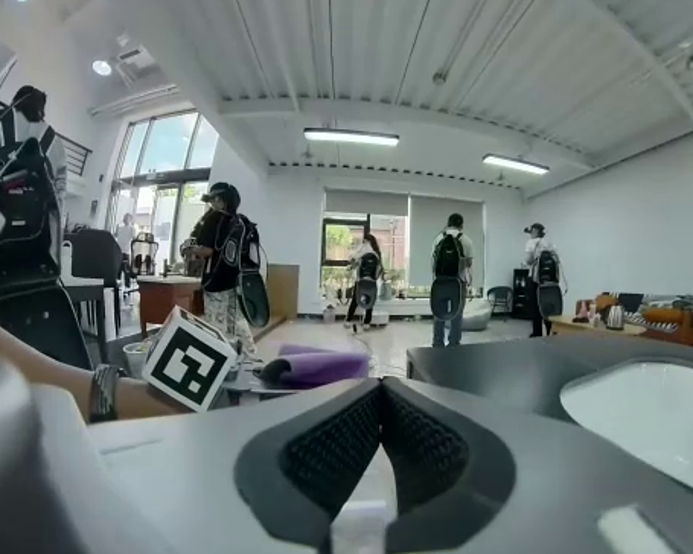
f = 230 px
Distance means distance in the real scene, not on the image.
[request] What is the Euclidean distance between point (271, 149) and point (539, 90)? A rough figure will do.
[reply] 4.0 meters
[request] Identify the one closer to the camera: point (253, 172) or point (504, 110).
[reply] point (504, 110)
[request] What's the distance to point (584, 171) from the camera position? A rough figure will do.
[reply] 2.4 meters
[request] Where along the depth axis is point (323, 221), counting from the camera? A rough figure will do.
[reply] 4.5 meters
[request] From where this photo was taken, how far away is point (271, 149)? A rough figure will do.
[reply] 3.7 meters
[request] Tell me the distance between point (584, 171) and point (475, 95). A rough figure will do.
[reply] 2.6 meters
[request] What is the depth value of point (539, 90)? A rough figure will do.
[reply] 1.5 meters
